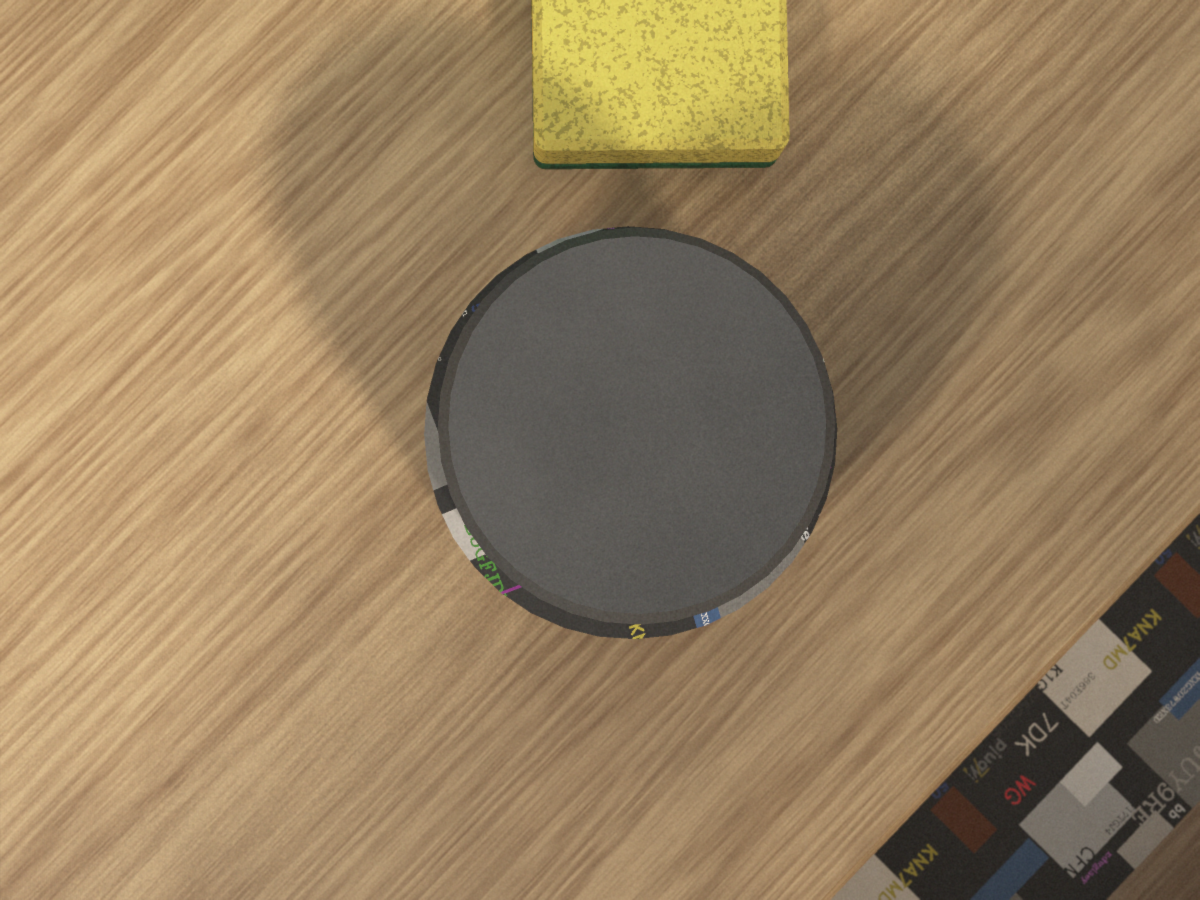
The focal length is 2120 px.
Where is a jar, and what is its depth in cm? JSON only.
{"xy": [630, 432], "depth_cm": 39.1}
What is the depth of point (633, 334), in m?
0.392
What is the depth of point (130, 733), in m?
0.477
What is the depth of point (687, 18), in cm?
46.8
